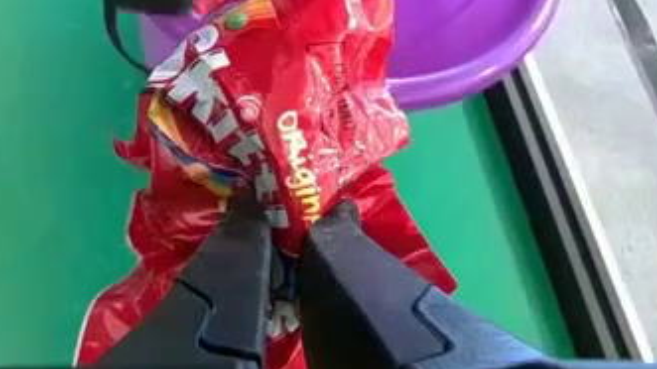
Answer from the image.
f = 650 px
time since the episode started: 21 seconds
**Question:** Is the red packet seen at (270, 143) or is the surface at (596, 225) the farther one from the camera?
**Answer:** The surface at (596, 225), by depth.

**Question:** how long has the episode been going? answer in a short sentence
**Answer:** it's been going for 21 seconds.

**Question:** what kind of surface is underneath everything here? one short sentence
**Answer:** it's a plain green surface.

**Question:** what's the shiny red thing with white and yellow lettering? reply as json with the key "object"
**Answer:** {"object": "skittles bag"}

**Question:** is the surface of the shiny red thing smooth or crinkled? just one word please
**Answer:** crinkled

